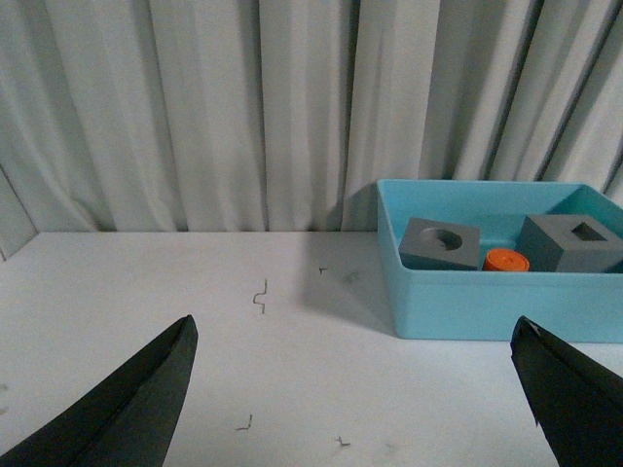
which way to nudge the arm for the cube at (x=431, y=245), left or right
Answer: right
hmm, the box at (x=463, y=305)... left of my hand or right?
Answer: right
How far is it, along the gripper's heading, from the fingertips to the cube at (x=431, y=245) (inches)? Leave out the unit.
Answer: 12.8
Along the line the hand is pointing, how far ahead of the fingertips does the box at (x=463, y=305) lie (inches)? Leave out the unit.
Answer: 9.5
